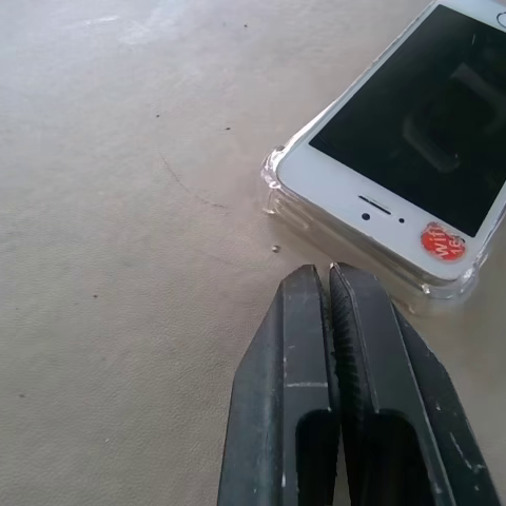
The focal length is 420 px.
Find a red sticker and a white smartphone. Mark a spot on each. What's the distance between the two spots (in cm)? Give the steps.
Red sticker: pixel (446, 247), depth: about 9.9 cm
White smartphone: pixel (415, 158), depth: about 11.3 cm
Offset across the image: about 2.5 cm
Depth offset = 11.3 - 9.9 = 1.4 cm
Distance = sqrt(offset across the image^2 + depth offset^2) = sqrt(2.5^2 + 1.4^2) = 2.9 cm
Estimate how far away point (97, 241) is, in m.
0.104
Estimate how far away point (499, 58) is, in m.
0.134
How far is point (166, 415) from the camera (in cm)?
8.2
